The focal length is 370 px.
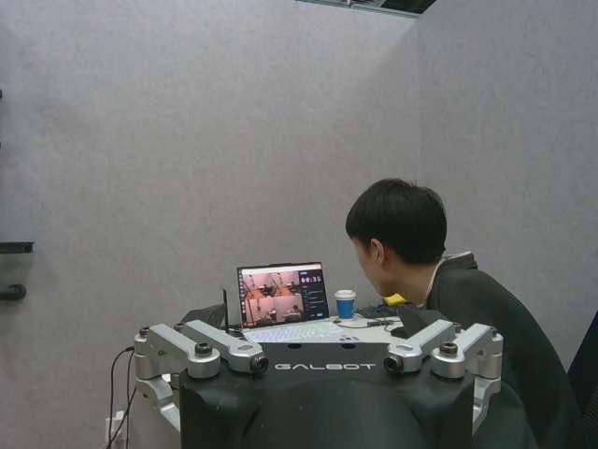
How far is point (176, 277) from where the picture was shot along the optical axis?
4.869 ft

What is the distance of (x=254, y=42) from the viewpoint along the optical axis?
159.5 centimetres

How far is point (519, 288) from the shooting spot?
1309 millimetres

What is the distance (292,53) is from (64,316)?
143.8 cm

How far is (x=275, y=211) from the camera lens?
1607mm

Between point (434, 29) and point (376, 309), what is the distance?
4.371 ft

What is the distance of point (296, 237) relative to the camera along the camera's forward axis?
5.358ft

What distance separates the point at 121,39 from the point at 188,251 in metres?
0.883

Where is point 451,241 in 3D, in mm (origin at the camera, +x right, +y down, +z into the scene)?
(698, 69, 1623)

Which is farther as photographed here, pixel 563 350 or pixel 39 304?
pixel 39 304

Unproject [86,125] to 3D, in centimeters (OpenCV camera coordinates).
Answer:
(-80.5, -38.8, 140.1)

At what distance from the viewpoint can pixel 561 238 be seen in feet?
3.825

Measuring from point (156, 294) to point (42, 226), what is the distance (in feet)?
1.588

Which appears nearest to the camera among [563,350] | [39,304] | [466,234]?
[563,350]

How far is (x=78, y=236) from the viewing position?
4.547 feet

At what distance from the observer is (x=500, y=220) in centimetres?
138.5

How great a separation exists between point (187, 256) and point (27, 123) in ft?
2.512

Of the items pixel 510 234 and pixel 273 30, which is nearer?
pixel 510 234

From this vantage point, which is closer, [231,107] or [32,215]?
[32,215]

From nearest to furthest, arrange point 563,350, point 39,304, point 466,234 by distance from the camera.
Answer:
1. point 563,350
2. point 39,304
3. point 466,234

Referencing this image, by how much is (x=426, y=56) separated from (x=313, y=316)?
134.7 centimetres

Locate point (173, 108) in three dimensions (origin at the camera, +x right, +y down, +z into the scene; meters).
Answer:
(-0.499, -0.481, 1.495)

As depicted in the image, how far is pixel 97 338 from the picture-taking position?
1395 mm
